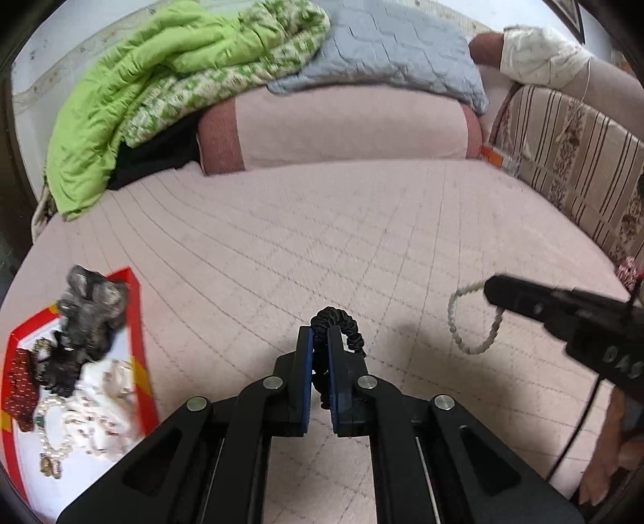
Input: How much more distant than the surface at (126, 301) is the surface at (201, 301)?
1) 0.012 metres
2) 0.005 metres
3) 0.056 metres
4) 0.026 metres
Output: 3
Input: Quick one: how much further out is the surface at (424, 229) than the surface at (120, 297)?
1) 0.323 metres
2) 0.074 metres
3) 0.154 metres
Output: 3
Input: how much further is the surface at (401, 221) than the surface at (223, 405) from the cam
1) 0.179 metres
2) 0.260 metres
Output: 2
